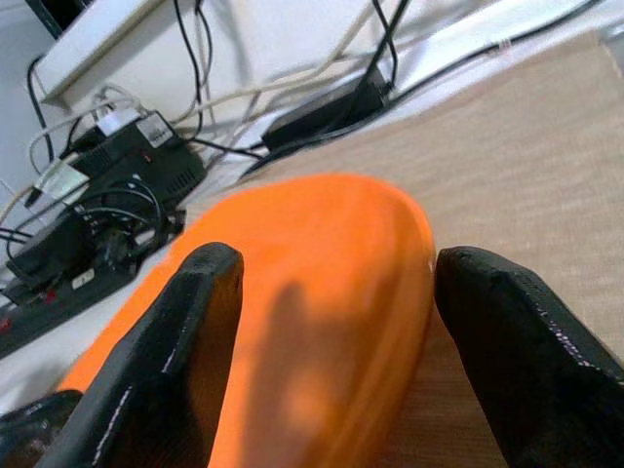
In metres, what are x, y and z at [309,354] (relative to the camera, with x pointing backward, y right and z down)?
(-0.134, -0.001, 0.043)

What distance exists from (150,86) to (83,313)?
32.6 centimetres

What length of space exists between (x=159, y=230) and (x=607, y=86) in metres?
0.375

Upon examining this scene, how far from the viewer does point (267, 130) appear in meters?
0.442

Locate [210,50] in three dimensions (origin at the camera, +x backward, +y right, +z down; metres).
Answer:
(-0.466, -0.125, -0.214)

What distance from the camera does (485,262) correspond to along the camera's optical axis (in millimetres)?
83

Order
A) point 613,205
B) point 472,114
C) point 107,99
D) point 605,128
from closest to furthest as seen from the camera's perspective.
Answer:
1. point 613,205
2. point 605,128
3. point 472,114
4. point 107,99

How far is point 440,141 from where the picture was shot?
0.833 feet

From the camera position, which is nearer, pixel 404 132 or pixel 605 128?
pixel 605 128

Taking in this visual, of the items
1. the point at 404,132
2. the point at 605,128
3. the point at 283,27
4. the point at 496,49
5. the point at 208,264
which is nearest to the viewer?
the point at 208,264

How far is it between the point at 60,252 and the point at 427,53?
395mm

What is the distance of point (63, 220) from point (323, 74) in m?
0.303

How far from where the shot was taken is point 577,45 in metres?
0.248

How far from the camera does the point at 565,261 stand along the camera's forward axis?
0.426 feet

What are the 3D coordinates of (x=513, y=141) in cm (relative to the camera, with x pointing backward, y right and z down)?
(-20.6, 10.6, -4.6)

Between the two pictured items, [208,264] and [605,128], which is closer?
[208,264]

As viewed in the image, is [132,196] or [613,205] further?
[132,196]

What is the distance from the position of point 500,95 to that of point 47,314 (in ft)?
1.405

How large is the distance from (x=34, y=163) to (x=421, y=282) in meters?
0.664

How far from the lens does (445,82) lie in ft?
1.156

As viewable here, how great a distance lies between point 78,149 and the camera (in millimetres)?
507

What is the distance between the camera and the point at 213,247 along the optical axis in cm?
9.7

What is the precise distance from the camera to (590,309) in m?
0.112
